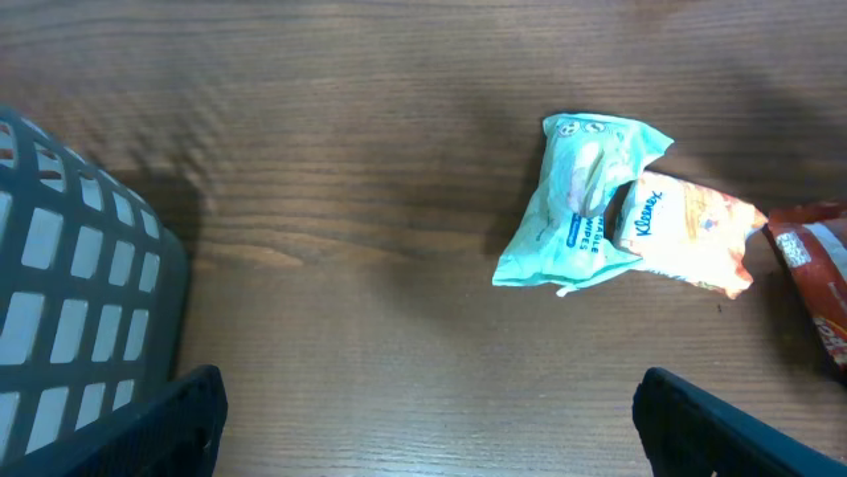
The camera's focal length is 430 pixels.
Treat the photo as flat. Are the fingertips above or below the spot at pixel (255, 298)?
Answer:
below
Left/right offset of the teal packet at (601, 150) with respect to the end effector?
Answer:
right: 3.9 in
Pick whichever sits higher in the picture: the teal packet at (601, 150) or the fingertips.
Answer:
the teal packet at (601, 150)
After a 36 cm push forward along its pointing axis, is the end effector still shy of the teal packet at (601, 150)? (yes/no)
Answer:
no
